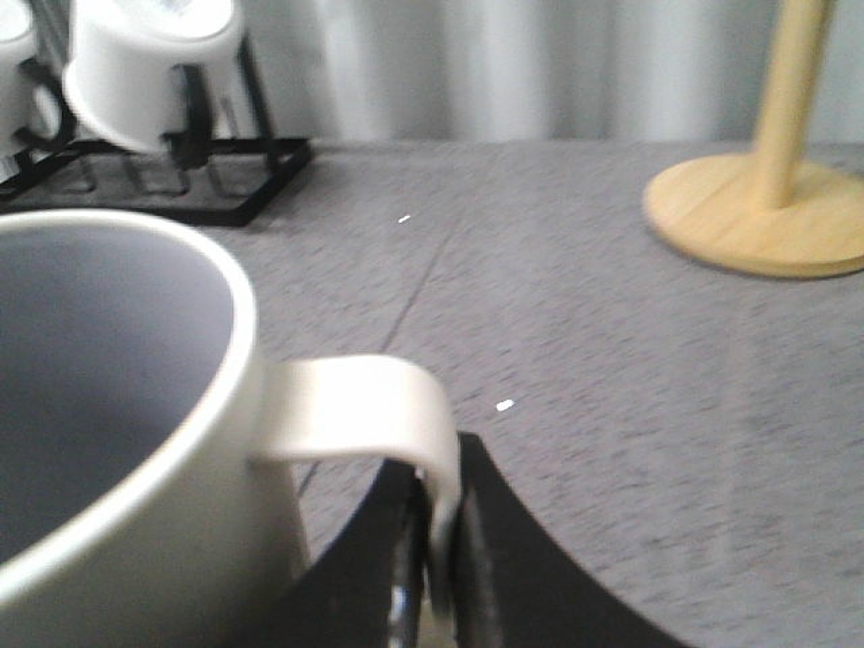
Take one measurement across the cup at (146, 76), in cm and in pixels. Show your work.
Actual size ≈ 9.1 cm
Edge pixels: (66, 67), (228, 86)
Size in pixels = √((228 − 66)² + (86 − 67)²) = 163 px
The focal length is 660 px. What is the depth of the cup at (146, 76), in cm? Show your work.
Depth = focal length × actual size / size in pixels = 660 × 9.1 / 163 = 36.8 cm
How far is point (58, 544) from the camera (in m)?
0.057
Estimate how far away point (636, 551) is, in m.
0.209
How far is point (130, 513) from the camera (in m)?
0.061
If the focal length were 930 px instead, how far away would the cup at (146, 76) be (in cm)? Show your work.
Depth = focal length × actual size / size in pixels = 930 × 9.1 / 163 = 51.9 cm
